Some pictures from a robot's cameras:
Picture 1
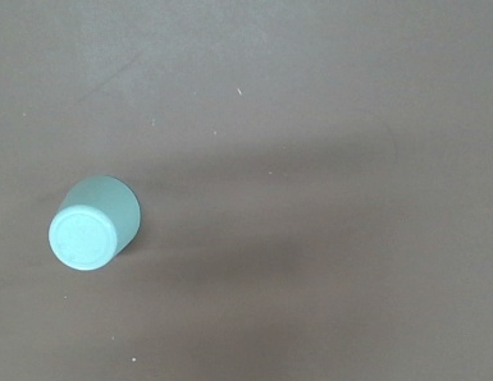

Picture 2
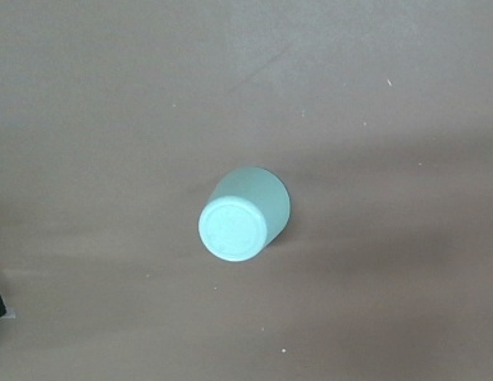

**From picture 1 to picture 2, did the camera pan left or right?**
left

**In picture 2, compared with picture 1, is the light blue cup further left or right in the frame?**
right

